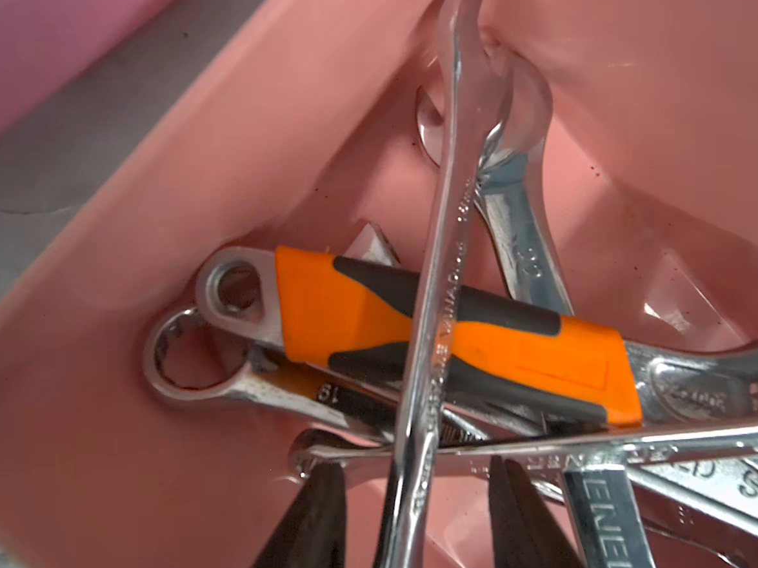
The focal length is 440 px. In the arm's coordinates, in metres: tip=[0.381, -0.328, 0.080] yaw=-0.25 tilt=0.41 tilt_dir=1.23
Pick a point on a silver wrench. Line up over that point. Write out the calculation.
Silver wrench: pixel (403, 526)
Going straight down, the gripper lands at: (420, 483)
Gap right in the picture ≈ -0.003 m
Gap up in the picture ≈ -0.003 m
Picture right, in the arm's axes = (cos(yaw), sin(yaw)) = (cos(-0.25), sin(-0.25)) = (0.969, -0.247)
Picture up, in the arm's axes = (-sin(yaw), cos(yaw)) = (0.247, 0.969)
Move = gap right × picture right + gap up × picture up = -0.003 × (0.969, -0.247) + (-0.003) × (0.247, 0.969) = (-0.004, -0.002) m
Target = tip + move = (0.381, -0.328) + (-0.004, -0.002) = (0.377, -0.330) m
Distance to move = √((-0.004)² + (-0.002)²) = 0.004 m
Lined up before the move (within 0.02 m)? 0.004 < 0.02, so yes
